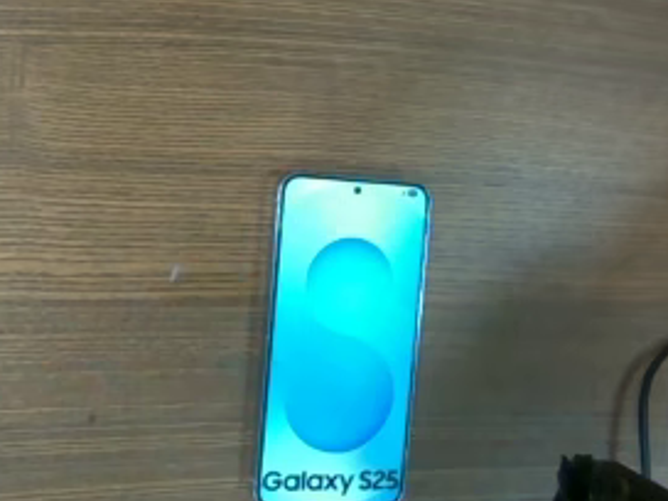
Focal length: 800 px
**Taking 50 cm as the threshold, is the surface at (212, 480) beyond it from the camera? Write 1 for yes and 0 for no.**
0

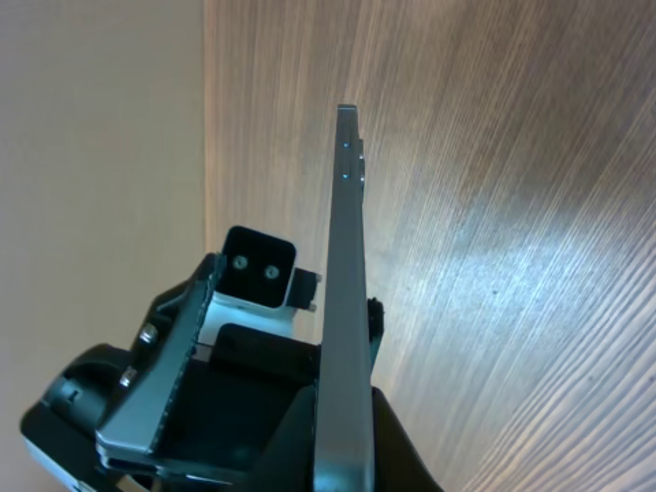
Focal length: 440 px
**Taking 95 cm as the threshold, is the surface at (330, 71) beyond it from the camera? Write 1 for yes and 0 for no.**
0

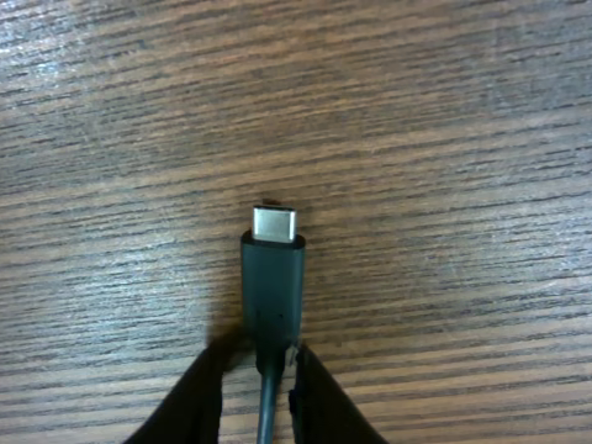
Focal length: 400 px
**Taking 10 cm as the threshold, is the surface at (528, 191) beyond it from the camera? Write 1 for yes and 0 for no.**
0

